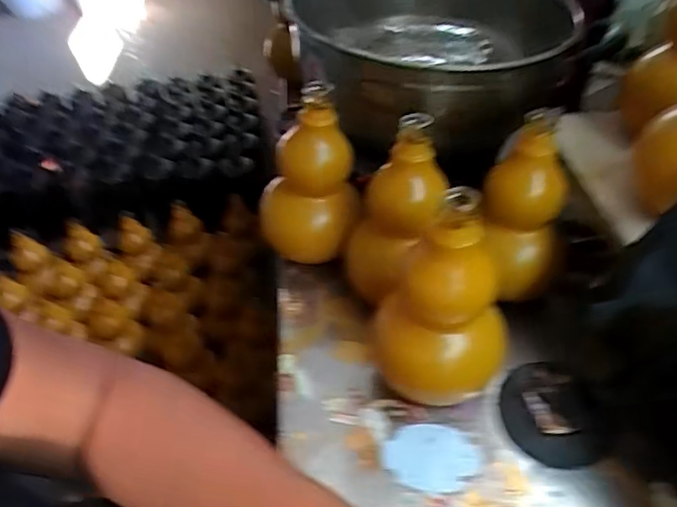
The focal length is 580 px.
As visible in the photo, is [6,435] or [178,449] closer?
[6,435]

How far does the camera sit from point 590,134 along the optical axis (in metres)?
0.516

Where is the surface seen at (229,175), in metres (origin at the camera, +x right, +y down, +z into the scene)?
(-0.239, -0.172, 1.273)

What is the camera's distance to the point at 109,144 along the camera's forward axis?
4.364 feet

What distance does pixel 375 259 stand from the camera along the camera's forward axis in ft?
1.698

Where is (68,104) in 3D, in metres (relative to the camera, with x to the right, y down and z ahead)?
(-0.703, -0.388, 1.509)

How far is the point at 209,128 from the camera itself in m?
1.358

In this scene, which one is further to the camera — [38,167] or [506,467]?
[38,167]

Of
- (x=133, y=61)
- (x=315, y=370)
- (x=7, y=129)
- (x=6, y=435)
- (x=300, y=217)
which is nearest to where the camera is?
(x=6, y=435)

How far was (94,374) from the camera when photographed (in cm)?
34.8

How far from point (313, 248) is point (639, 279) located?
296mm

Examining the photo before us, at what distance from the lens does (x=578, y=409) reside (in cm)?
45.8

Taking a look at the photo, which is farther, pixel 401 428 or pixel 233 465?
pixel 401 428

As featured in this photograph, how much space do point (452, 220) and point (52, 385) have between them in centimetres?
25.5

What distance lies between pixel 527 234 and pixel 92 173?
1073 millimetres

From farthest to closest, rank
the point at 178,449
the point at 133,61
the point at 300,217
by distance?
the point at 133,61 → the point at 300,217 → the point at 178,449

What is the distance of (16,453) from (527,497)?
1.080 feet

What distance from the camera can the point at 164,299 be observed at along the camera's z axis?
1.032 meters

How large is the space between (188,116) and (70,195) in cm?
34.6

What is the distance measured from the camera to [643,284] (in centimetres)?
39.1

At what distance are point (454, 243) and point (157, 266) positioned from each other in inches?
33.76

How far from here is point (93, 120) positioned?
4.703ft

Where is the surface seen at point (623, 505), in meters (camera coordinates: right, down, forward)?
(0.200, 0.177, 0.408)
